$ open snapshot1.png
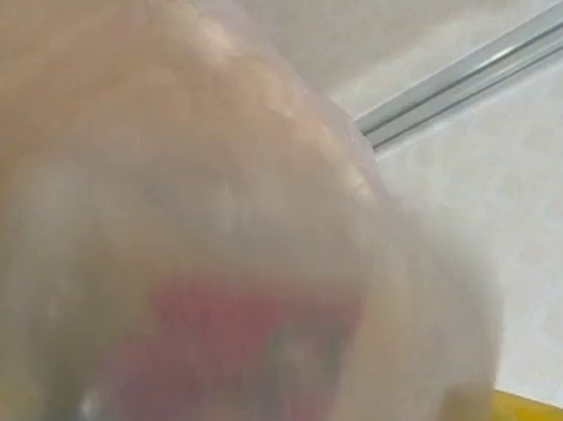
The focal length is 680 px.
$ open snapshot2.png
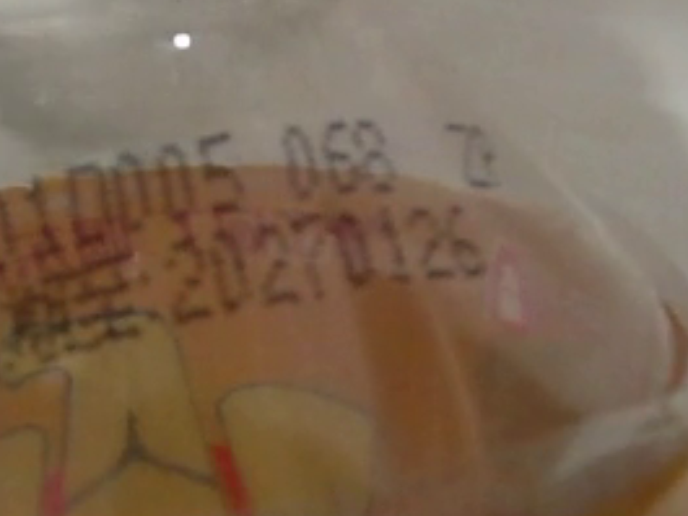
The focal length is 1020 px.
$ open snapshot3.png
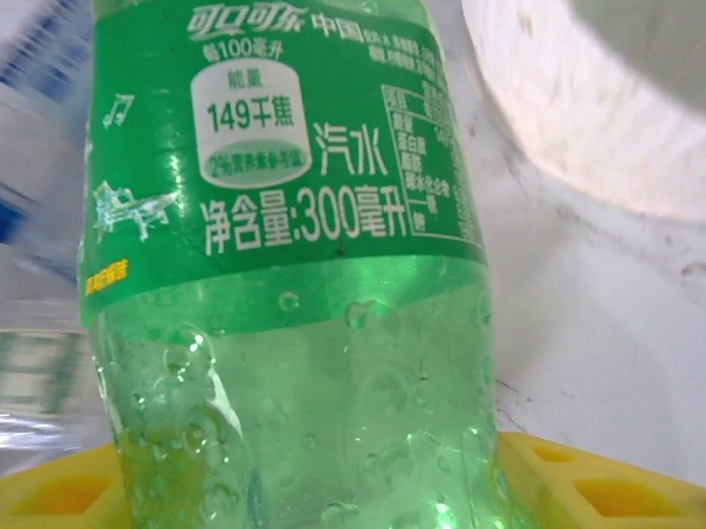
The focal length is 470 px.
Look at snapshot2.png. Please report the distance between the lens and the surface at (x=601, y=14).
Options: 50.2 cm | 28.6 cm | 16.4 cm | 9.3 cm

50.2 cm

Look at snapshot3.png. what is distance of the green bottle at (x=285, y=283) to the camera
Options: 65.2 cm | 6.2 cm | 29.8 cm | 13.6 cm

6.2 cm

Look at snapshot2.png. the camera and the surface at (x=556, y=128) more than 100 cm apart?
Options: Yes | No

No

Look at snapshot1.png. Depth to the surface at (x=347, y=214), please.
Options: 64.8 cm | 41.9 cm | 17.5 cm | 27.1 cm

27.1 cm

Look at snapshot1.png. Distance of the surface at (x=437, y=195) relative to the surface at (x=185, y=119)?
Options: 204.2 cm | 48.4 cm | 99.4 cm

48.4 cm

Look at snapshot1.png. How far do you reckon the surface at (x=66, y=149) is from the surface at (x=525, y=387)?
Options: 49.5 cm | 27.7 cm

49.5 cm

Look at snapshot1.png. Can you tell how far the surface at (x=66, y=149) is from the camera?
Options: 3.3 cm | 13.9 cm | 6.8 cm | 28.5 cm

28.5 cm

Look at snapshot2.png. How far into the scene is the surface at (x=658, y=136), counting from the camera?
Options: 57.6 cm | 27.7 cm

57.6 cm

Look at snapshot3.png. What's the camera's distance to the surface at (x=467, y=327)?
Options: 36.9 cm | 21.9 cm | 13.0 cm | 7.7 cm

7.7 cm

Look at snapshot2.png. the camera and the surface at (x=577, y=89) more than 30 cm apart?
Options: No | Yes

Yes

